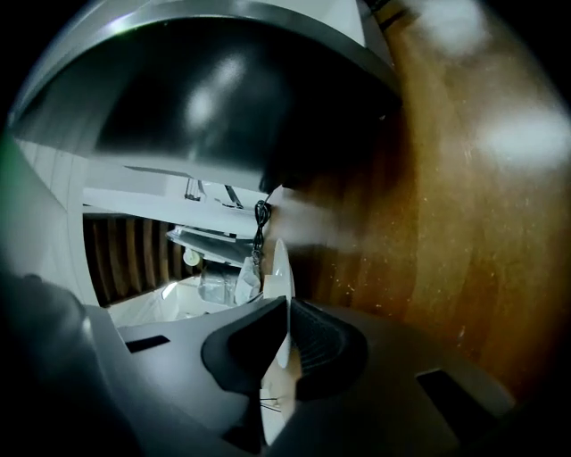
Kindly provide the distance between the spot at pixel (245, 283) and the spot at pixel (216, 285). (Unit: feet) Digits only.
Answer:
8.1
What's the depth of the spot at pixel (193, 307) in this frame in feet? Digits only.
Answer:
12.3
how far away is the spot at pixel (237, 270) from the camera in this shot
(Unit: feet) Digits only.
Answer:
8.5
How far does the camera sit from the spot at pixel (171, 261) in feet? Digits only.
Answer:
8.8
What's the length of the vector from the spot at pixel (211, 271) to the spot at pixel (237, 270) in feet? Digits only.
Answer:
1.8
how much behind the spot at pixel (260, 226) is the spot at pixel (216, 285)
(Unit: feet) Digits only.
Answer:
6.1
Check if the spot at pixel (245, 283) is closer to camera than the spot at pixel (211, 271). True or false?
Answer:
True.
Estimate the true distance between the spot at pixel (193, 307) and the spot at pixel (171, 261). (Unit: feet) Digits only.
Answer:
7.3
